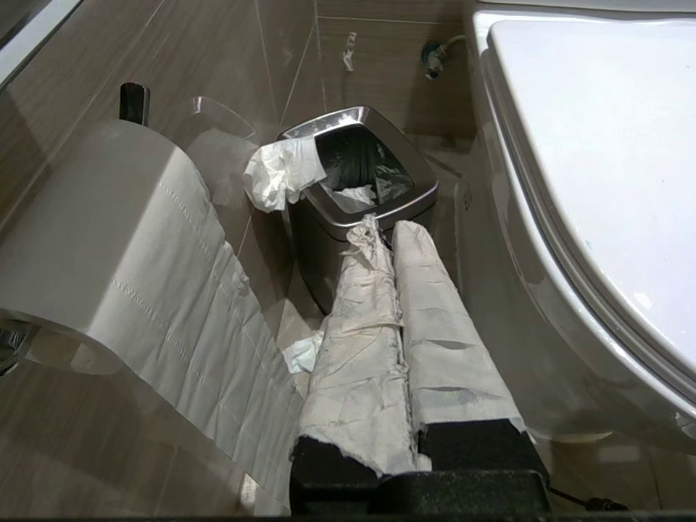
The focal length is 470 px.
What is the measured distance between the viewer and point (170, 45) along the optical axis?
1.265 ft

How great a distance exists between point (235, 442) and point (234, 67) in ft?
1.336

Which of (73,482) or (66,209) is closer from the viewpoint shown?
(66,209)

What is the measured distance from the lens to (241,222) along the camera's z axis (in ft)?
2.019

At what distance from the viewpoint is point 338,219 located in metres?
0.614

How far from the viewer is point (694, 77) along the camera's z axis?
1.653ft

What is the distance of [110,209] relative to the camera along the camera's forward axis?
198 mm

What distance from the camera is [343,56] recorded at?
1.022 metres

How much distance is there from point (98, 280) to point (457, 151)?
1047 millimetres

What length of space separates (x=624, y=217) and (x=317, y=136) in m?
0.447

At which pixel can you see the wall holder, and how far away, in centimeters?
(1,354), 16.5 centimeters

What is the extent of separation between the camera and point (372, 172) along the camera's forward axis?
2.547 ft

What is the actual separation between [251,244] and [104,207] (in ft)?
1.540

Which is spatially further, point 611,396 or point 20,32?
point 611,396

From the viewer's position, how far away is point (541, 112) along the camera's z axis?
47.7cm

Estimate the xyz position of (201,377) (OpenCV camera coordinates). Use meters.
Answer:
(-0.083, 0.067, 0.268)

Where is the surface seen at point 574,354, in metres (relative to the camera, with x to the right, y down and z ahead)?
(0.211, 0.087, 0.436)

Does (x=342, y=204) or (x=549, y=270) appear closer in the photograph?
(x=549, y=270)
